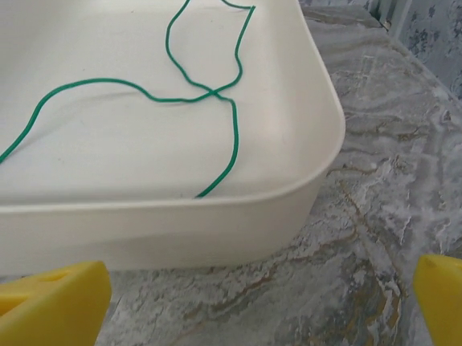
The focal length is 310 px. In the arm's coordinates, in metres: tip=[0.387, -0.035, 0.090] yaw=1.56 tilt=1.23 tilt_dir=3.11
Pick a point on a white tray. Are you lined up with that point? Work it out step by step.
White tray: pixel (100, 184)
Going straight down, the gripper lands at: (257, 343)
Error right in the picture ≈ -0.101 m
Error up in the picture ≈ 0.091 m
Picture right, in the arm's axes = (cos(yaw), sin(yaw)) = (cos(1.56), sin(1.56)) = (0.011, 1.000)
Picture up, in the arm's axes = (-sin(yaw), cos(yaw)) = (-1.000, 0.011)
Move = error right × picture right + error up × picture up = -0.101 × (0.011, 1.000) + 0.091 × (-1.000, 0.011) = (-0.092, -0.100) m
Target = tip + move = (0.387, -0.035) + (-0.092, -0.100) = (0.295, -0.135) m
Distance to move = √((-0.092)² + (-0.100)²) = 0.136 m
Lined up (within 0.02 m)? 0.136 ≥ 0.02, so no
